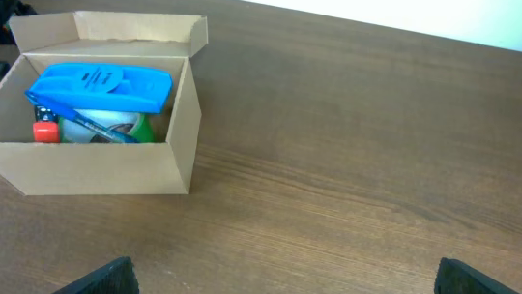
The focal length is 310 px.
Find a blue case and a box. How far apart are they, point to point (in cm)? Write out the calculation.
Blue case: pixel (97, 86), depth ≈ 33.6 cm
Box: pixel (133, 39), depth ≈ 48.5 cm
Difference across the image ≈ 11.4 cm
Depth difference = 48.5 - 33.6 = 14.9 cm
Straight-line distance = √(difference across the image² + depth difference²) = √(11.4² + 14.9²) = 18.8 cm
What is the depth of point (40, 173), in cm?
33.1
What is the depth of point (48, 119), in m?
0.335
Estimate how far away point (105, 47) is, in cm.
42.1
